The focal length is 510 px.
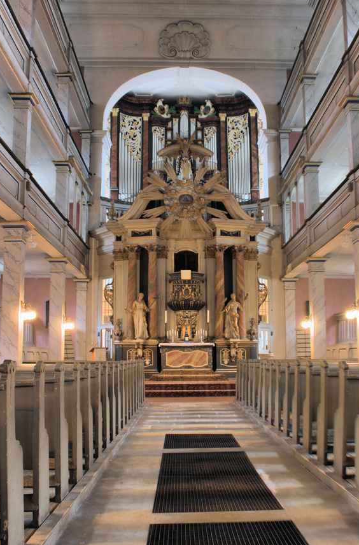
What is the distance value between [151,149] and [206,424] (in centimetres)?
1444

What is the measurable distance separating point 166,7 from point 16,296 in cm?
1250

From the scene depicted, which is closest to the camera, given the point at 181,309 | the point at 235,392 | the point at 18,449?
the point at 18,449

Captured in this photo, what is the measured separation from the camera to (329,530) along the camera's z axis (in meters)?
2.98

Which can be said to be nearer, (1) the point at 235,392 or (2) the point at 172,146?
(1) the point at 235,392

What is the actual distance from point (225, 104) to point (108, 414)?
17.1 m

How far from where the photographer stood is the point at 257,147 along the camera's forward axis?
63.6 ft

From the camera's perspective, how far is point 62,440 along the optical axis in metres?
3.43

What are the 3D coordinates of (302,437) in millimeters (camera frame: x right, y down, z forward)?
(1282, 1719, 5217)

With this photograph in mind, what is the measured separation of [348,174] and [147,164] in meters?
10.4

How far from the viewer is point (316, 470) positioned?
4120 mm

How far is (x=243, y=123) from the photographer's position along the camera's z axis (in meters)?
19.8

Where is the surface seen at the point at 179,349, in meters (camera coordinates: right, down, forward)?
(-0.01, 2.13, 13.91)

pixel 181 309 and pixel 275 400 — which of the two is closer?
pixel 275 400

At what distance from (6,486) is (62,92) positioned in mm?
14019

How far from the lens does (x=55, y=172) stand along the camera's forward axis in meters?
16.4

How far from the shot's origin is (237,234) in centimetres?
1560

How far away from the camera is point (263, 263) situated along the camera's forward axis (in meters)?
17.5

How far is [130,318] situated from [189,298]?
6.14 ft

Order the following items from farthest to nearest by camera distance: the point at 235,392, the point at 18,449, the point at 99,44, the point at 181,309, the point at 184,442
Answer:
the point at 99,44 → the point at 181,309 → the point at 235,392 → the point at 184,442 → the point at 18,449

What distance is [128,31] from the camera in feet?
58.8

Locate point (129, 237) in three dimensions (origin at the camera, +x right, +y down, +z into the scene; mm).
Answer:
(-1533, -1086, 15601)

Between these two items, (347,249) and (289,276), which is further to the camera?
(289,276)
